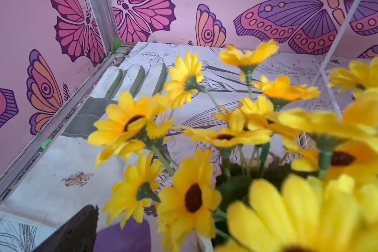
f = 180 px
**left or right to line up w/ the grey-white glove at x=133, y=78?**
left

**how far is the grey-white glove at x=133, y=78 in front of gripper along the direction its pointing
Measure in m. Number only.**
0.247

